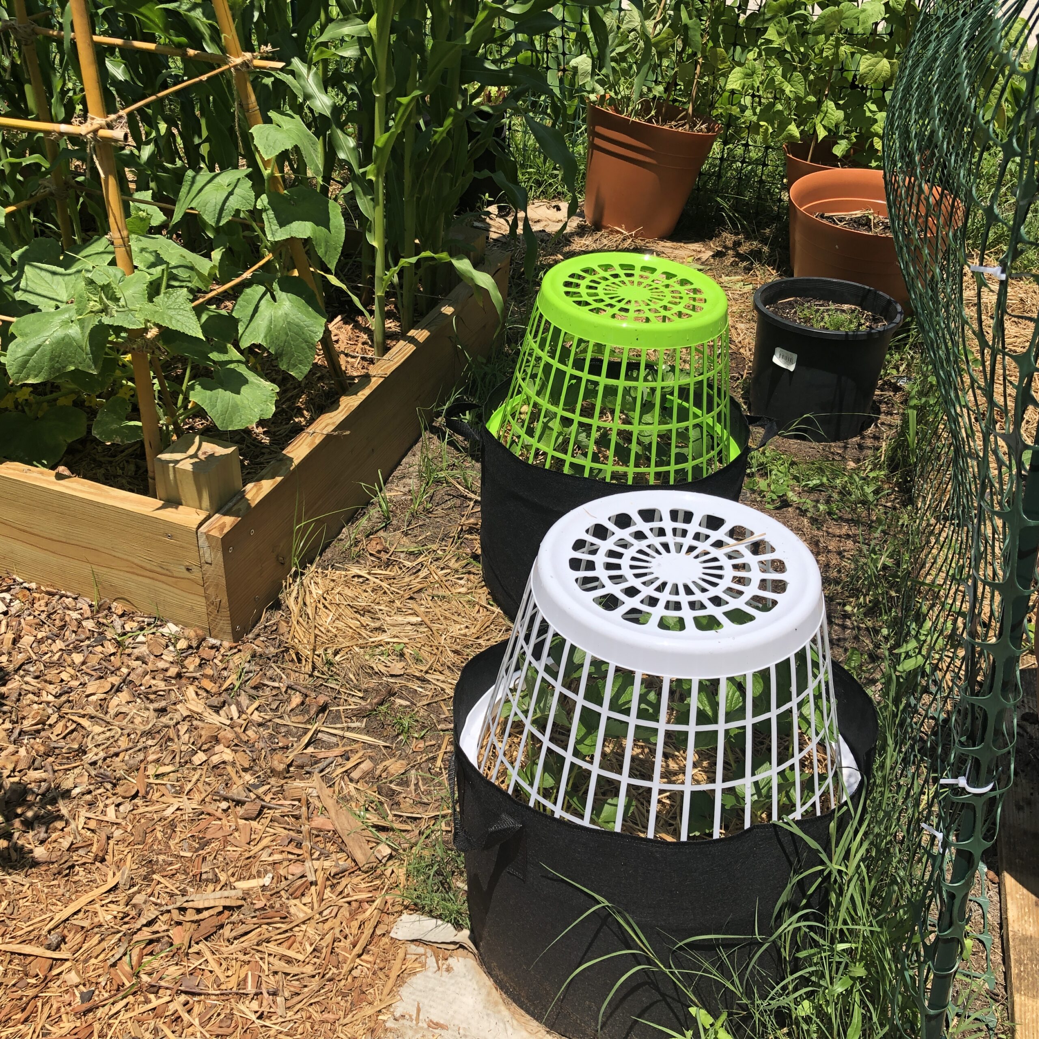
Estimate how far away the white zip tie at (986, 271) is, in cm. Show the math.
Endpoints: (967, 264), (1006, 276)
Physical span ≈ 4.0 cm
Span in the image = √((1006 - 967)² + (276 - 264)²) = 41 px
Focal length ≈ 1030 px
Distance from the camera = focal length · physical span / span in the image = 1030 · 4.0 / 41 = 100.5 cm
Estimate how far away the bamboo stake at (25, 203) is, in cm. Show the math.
Endpoints: (4, 212), (52, 190)
Physical span ≈ 12.1 cm
Span in the image = √((52 - 4)² + (212 - 190)²) = 53 px
Distance from the camera = focal length · physical span / span in the image = 1030 · 12.1 / 53 = 235.2 cm
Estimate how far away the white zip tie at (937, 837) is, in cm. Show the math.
Endpoints: (922, 822), (942, 850)
Physical span ≈ 4.4 cm
Span in the image = √((942 - 922)² + (850 - 822)²) = 34 px
Distance from the camera = focal length · physical span / span in the image = 1030 · 4.4 / 34 = 133.3 cm
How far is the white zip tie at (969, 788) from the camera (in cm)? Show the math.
Endpoints: (939, 779), (992, 789)
Physical span ≈ 6.3 cm
Span in the image = √((992 - 939)² + (789 - 779)²) = 54 px
Distance from the camera = focal length · physical span / span in the image = 1030 · 6.3 / 54 = 120.2 cm
